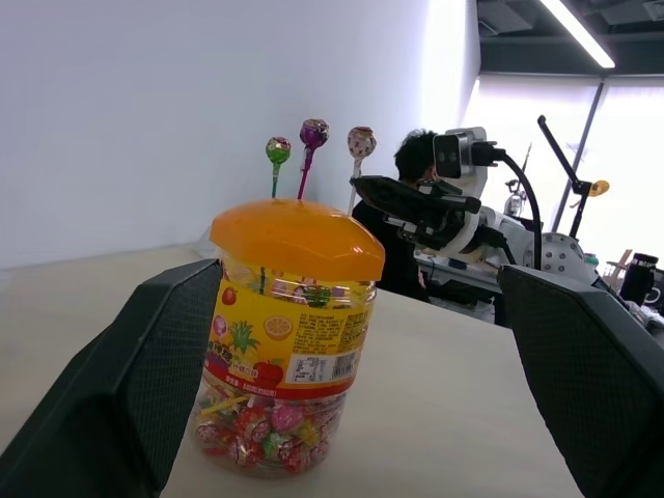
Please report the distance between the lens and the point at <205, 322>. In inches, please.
I'd say 3.6 in.
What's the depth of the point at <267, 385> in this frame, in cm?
26.6 cm or so.
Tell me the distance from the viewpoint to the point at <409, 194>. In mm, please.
I'd estimate 367 mm.
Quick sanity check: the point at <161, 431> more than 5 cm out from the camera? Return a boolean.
True
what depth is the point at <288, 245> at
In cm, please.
It's 25.2 cm away.
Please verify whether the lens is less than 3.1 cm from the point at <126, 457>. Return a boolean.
False
